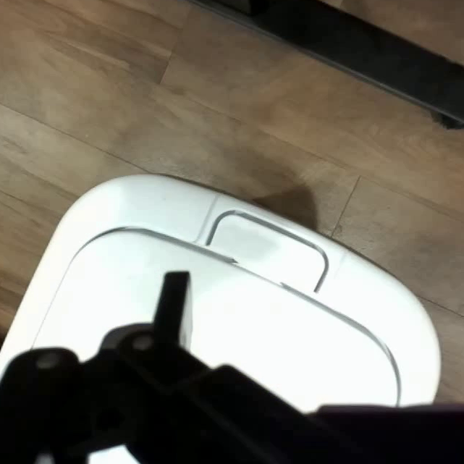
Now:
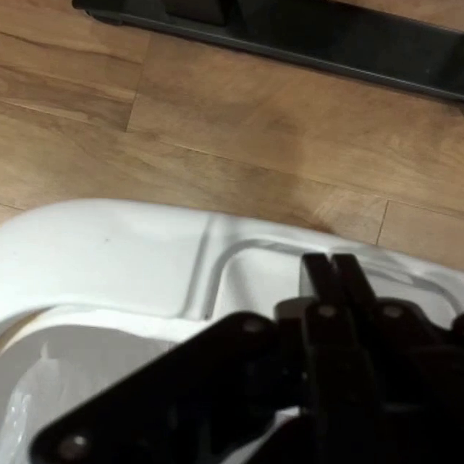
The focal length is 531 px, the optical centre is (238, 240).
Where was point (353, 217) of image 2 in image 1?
[330, 185]
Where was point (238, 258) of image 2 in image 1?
[226, 218]
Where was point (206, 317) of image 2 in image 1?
[207, 244]
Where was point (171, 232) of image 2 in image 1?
[196, 200]
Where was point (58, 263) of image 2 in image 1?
[139, 206]
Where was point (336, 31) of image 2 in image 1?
[341, 35]
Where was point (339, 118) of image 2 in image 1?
[333, 103]
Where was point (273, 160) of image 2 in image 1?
[275, 128]
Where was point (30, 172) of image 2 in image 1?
[77, 104]
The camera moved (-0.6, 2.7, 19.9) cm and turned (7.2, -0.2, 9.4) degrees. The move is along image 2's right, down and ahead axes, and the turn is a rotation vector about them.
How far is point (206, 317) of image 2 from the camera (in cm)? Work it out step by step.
Same point in image 1: (207, 244)
Lens distortion: small
Without the rotation = (207, 244) rotated by (-7.2, 0.2, -9.4) degrees = (215, 316)
Shift in x = 215 - 206 = 9 px, too small to triangulate
Depth: about 18.3 cm
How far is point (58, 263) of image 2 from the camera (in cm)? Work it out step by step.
Same point in image 1: (139, 206)
Lens distortion: small
Without the rotation = (139, 206) rotated by (-7.2, 0.2, -9.4) degrees = (142, 289)
Shift in x = 142 - 58 = 84 px
Pixels from centre = 142 - 238 = -96 px
Depth = (focal length * move right - pixels from centre * move ahead) / shift = (531 * (-0.6) - (-96) * 19.9) / 84 = (-318.6 - (-1910.4)) / 84 = 1591.8 / 84 = 18.9 cm
